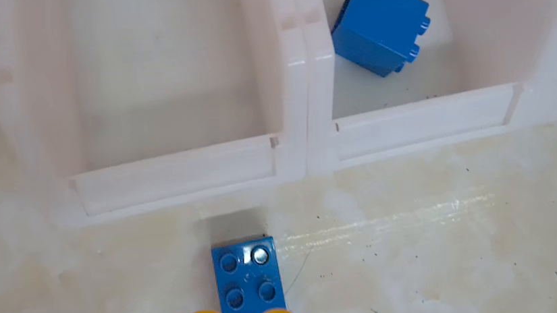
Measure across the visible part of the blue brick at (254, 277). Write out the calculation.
Real size ≈ 3.1 cm
Opposite edges: (217, 285), (279, 273)
Size in pixels = sqrt((279 - 217)^2 + (285 - 273)^2) = 63 px
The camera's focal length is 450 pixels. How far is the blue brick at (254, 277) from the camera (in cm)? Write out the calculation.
Depth = focal length * real size / size in pixels = 450 * 3.1 / 63 = 22.1 cm
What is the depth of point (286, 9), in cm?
18.0
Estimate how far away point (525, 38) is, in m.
0.212
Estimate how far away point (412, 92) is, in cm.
26.0
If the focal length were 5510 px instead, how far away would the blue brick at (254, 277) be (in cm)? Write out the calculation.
Depth = focal length * real size / size in pixels = 5510 * 3.1 / 63 = 271.1 cm
